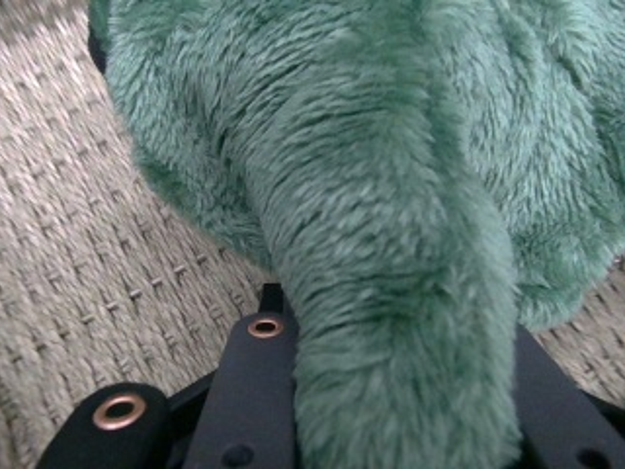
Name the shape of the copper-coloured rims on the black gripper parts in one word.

Round

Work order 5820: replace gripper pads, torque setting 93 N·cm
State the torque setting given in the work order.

93 N·cm

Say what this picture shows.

A fuzzy green plush item is at the black gripper of a robot or hand-held device, above a beige woven surface.

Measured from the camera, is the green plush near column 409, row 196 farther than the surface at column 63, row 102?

nope

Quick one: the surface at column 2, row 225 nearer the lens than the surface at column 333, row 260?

nope

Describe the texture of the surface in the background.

It has a coarse, woven texture in beige and grey tones.

